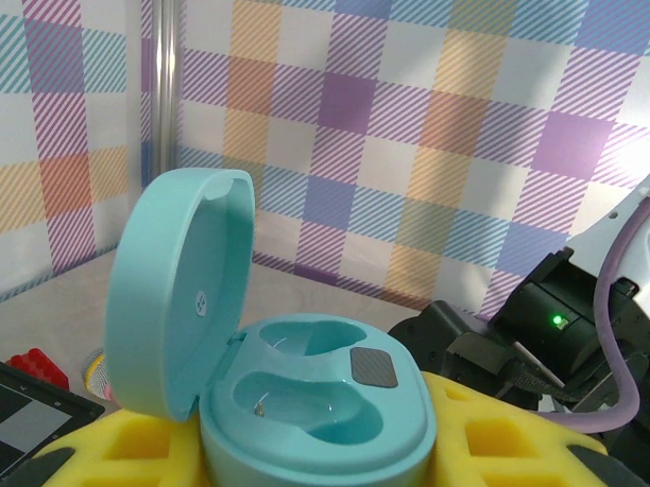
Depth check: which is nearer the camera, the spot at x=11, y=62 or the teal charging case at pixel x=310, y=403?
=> teal charging case at pixel x=310, y=403
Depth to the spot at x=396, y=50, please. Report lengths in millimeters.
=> 651
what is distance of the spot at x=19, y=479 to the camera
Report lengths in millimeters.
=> 59
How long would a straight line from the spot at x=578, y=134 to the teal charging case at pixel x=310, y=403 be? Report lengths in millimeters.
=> 690
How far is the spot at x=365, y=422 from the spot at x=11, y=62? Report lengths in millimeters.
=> 630
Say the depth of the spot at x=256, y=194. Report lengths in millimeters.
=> 798
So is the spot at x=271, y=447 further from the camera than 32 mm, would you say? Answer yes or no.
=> yes
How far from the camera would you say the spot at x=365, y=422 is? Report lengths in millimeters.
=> 74
